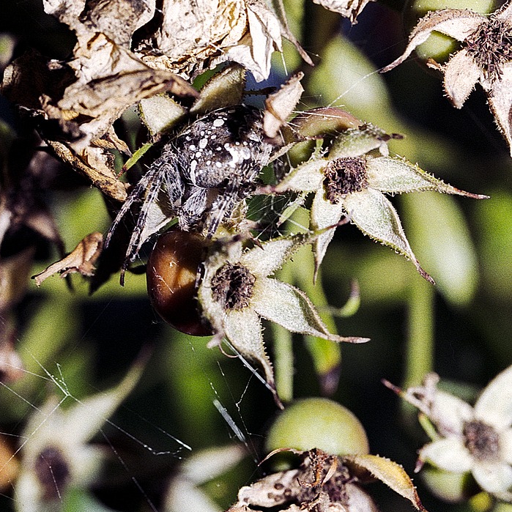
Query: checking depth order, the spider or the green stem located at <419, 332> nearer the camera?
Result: spider
